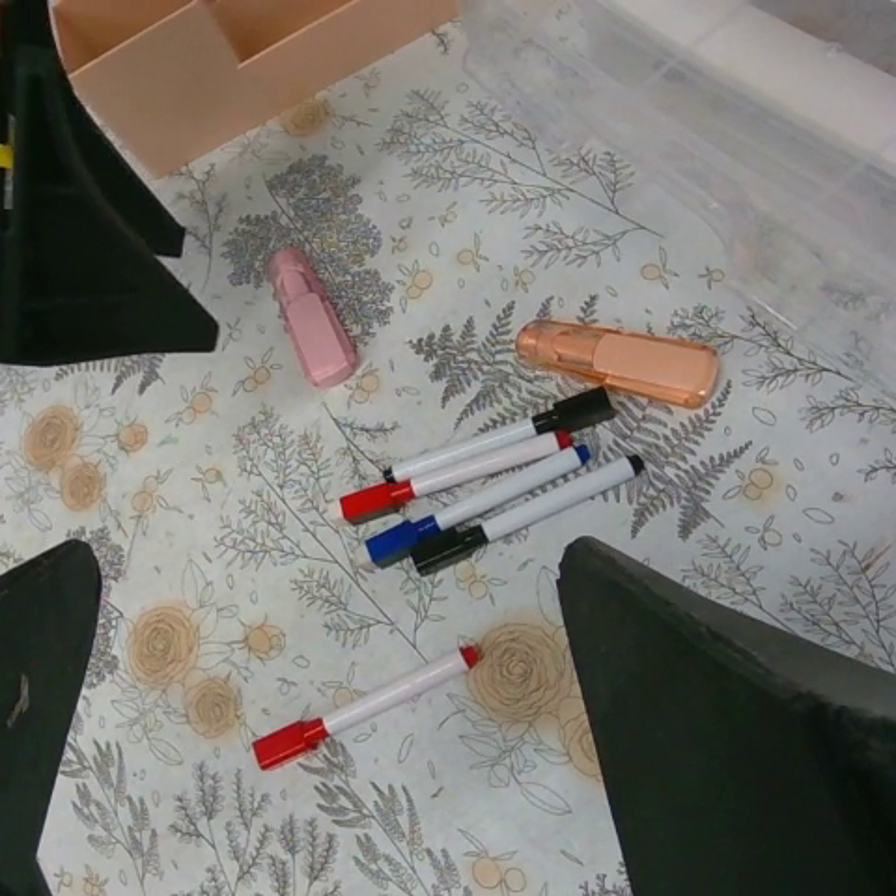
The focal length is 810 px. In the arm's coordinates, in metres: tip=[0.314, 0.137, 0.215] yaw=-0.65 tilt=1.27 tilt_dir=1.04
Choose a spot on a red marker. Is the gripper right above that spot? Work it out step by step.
Red marker: at (372, 503)
Where the gripper would land: (516, 675)
Error right in the picture: about -0.056 m
Error up in the picture: about 0.077 m
Picture right, in the arm's axes = (cos(yaw), sin(yaw)) = (cos(-0.65), sin(-0.65)) = (0.796, -0.605)
Picture up, in the arm's axes = (-sin(yaw), cos(yaw)) = (0.605, 0.796)
Move = error right * picture right + error up * picture up = -0.056 * (0.796, -0.605) + 0.077 * (0.605, 0.796) = (0.002, 0.095) m
Goal = tip + move = (0.314, 0.137) + (0.002, 0.095) = (0.316, 0.232) m
Distance to move = sqrt(0.002^2 + 0.095^2) = 0.095 m
Lined up (within 0.02 m)? 0.095 >= 0.02, so no
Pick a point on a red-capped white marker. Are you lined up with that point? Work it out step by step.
Red-capped white marker: at (282, 745)
Where the gripper would land: (516, 675)
Error right in the picture: about -0.099 m
Error up in the picture: about -0.026 m
Picture right, in the arm's axes = (cos(yaw), sin(yaw)) = (cos(-0.65), sin(-0.65)) = (0.796, -0.605)
Picture up, in the arm's axes = (-sin(yaw), cos(yaw)) = (0.605, 0.796)
Move = error right * picture right + error up * picture up = -0.099 * (0.796, -0.605) + (-0.026) * (0.605, 0.796) = (-0.095, 0.039) m
Goal = tip + move = (0.314, 0.137) + (-0.095, 0.039) = (0.219, 0.176) m
Distance to move = sqrt((-0.095)^2 + 0.039^2) = 0.103 m
Lined up (within 0.02 m)? 0.103 >= 0.02, so no
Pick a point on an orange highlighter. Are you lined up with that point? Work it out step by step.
Orange highlighter: at (663, 368)
Where the gripper would land: (516, 675)
Error right in the picture: about 0.073 m
Error up in the picture: about 0.120 m
Picture right, in the arm's axes = (cos(yaw), sin(yaw)) = (cos(-0.65), sin(-0.65)) = (0.796, -0.605)
Picture up, in the arm's axes = (-sin(yaw), cos(yaw)) = (0.605, 0.796)
Move = error right * picture right + error up * picture up = 0.073 * (0.796, -0.605) + 0.120 * (0.605, 0.796) = (0.131, 0.051) m
Goal = tip + move = (0.314, 0.137) + (0.131, 0.051) = (0.445, 0.188) m
Distance to move = sqrt(0.131^2 + 0.051^2) = 0.141 m
Lined up (within 0.02 m)? 0.141 >= 0.02, so no
